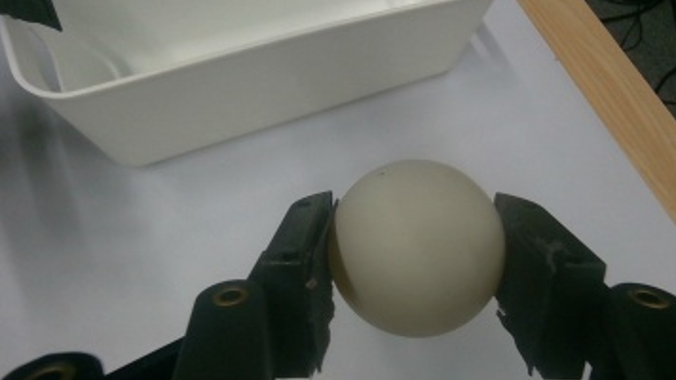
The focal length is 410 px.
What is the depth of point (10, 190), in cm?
25.9
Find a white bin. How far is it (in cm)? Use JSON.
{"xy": [257, 63], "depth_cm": 22.2}
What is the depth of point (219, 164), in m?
0.285
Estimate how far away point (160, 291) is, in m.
0.252
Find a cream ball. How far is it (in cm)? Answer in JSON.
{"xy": [416, 249], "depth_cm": 8.3}
